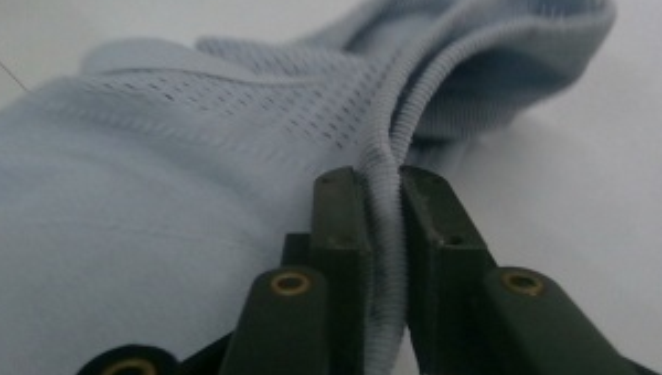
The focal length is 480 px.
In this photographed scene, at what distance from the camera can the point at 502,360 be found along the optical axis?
0.202ft

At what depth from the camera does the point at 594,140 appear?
170mm

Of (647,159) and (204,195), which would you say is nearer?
(204,195)

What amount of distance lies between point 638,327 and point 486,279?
104 millimetres

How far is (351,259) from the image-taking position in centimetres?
6.8

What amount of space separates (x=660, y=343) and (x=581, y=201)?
47 mm

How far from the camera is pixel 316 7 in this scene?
0.656ft

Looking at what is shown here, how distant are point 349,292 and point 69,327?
6.8cm

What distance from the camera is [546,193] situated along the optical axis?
6.36 inches

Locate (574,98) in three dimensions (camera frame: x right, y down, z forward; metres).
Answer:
(0.091, -0.033, 0.178)

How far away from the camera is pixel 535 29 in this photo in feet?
0.357

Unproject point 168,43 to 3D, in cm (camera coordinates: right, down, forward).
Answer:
(-6.1, -5.5, 18.0)

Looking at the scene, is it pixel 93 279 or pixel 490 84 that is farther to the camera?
pixel 490 84

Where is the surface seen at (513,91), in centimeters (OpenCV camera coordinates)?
(5.4, -2.8, 14.0)

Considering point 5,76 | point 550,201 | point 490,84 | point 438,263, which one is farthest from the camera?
point 5,76

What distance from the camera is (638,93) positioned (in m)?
0.177

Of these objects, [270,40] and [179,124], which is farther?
[270,40]

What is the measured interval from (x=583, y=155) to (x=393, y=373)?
10.0cm

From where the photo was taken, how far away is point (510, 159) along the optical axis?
6.59 inches

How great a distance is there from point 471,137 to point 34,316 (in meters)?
0.137

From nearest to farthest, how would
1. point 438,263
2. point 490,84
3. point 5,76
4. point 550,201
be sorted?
point 438,263, point 490,84, point 550,201, point 5,76

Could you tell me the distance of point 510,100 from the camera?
0.146m

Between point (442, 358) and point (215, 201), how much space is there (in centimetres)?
6.2
